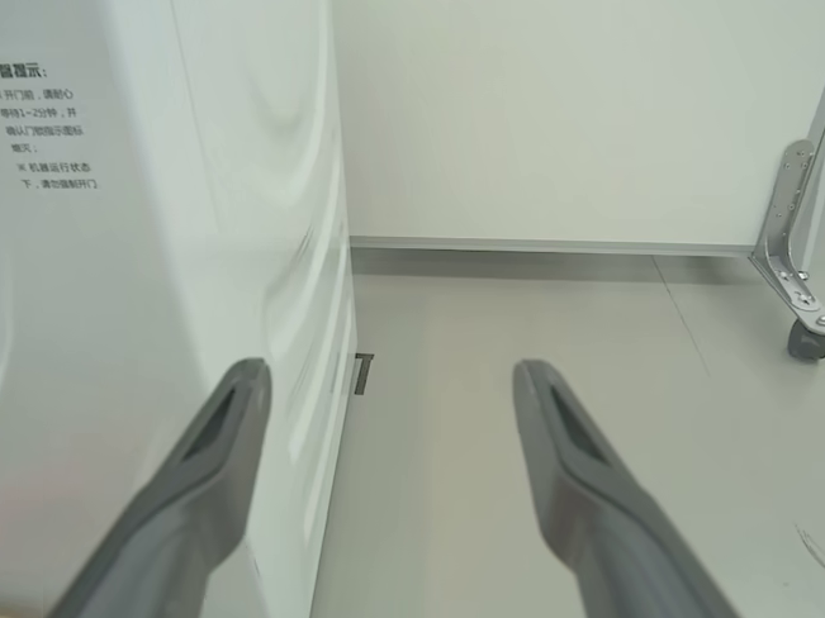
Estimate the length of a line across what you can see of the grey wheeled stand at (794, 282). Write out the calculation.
Actual size ≈ 25.5 cm
Opposite edges: (779, 171), (805, 360)
Size in pixels = √((805 − 779)² + (360 − 171)²) = 191 px
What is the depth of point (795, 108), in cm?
75.5
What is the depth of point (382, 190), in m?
0.872
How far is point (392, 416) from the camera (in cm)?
74.5
